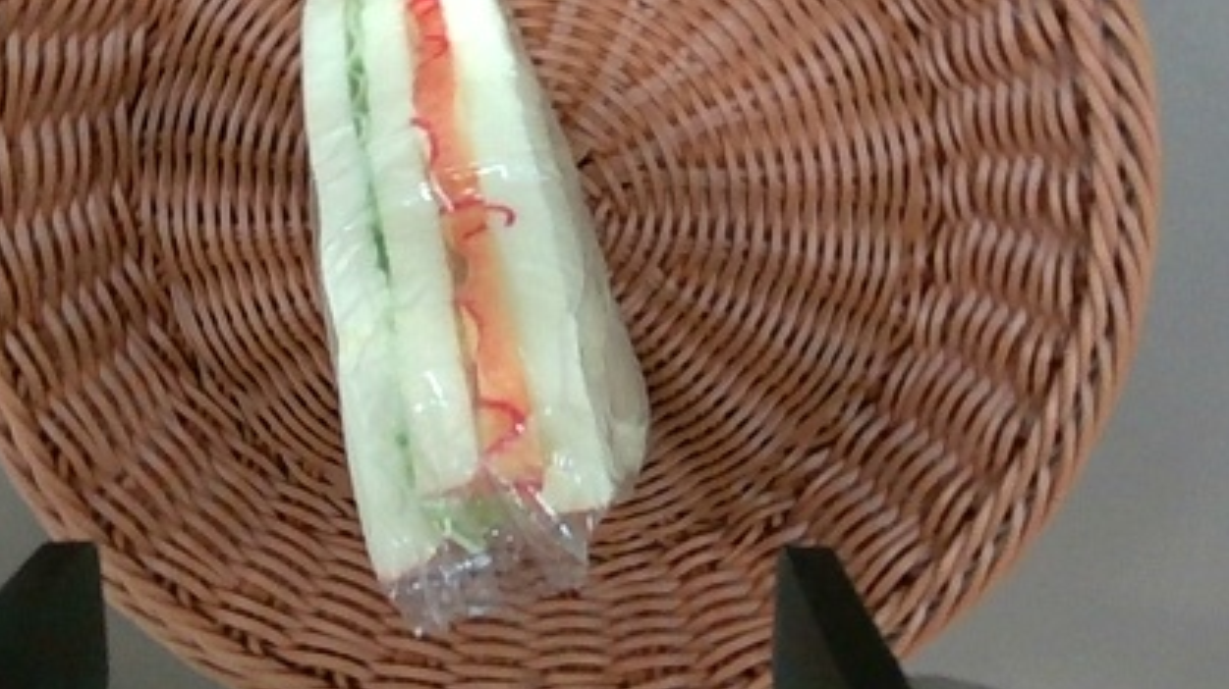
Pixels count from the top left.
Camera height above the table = 31.5 centimeters.
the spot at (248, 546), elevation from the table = 3.2 centimeters.
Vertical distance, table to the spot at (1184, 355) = 0.0 centimeters.
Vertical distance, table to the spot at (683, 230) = 1.7 centimeters.
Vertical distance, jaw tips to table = 16.7 centimeters.
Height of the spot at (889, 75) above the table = 1.7 centimeters.
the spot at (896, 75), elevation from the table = 1.6 centimeters.
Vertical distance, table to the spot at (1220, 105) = 0.0 centimeters.
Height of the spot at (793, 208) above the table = 1.9 centimeters.
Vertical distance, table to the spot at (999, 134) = 3.4 centimeters.
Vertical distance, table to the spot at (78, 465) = 4.8 centimeters.
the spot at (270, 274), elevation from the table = 1.6 centimeters.
